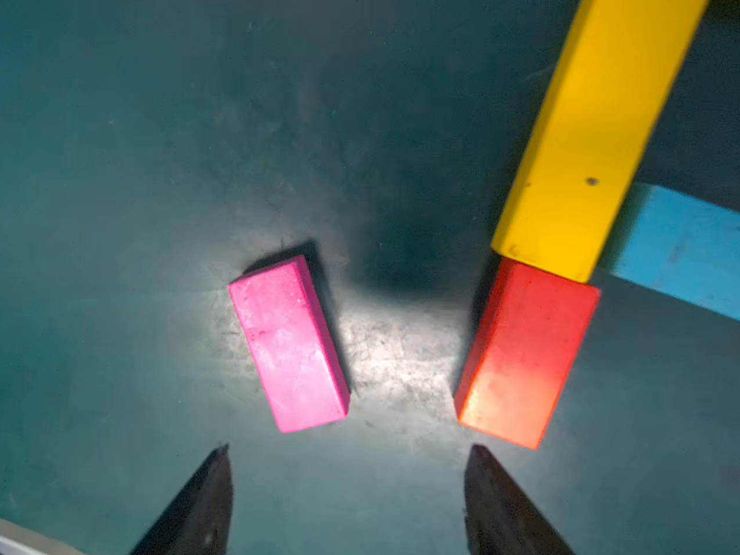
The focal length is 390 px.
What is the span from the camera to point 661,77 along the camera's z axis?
0.418ft

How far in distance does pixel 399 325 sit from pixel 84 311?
140 mm

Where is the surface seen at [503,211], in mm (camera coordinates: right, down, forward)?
(49, -23, 150)

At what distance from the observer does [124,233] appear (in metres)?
0.158

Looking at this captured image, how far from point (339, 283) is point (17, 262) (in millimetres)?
146

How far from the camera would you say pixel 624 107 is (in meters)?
0.129

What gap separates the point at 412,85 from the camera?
0.142m

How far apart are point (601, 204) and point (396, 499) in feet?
0.445

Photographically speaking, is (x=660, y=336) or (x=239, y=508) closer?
(x=660, y=336)

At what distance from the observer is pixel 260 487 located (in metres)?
0.179

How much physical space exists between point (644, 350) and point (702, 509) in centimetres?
6.6

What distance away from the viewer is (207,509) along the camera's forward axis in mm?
81

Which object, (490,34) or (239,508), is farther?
(239,508)

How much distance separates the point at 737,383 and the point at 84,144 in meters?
0.269

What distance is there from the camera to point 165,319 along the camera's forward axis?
0.541 ft

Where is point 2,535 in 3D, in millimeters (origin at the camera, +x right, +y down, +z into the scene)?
(-194, 127, 196)

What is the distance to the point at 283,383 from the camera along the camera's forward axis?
151mm

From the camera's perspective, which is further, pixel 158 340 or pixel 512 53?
pixel 158 340

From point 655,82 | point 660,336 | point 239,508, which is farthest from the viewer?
point 239,508

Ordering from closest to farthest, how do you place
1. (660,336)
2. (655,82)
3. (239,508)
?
1. (655,82)
2. (660,336)
3. (239,508)

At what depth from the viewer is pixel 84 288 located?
164 mm

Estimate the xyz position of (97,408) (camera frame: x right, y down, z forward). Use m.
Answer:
(-0.128, 0.057, 0.176)

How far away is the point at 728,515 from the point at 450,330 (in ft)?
0.417
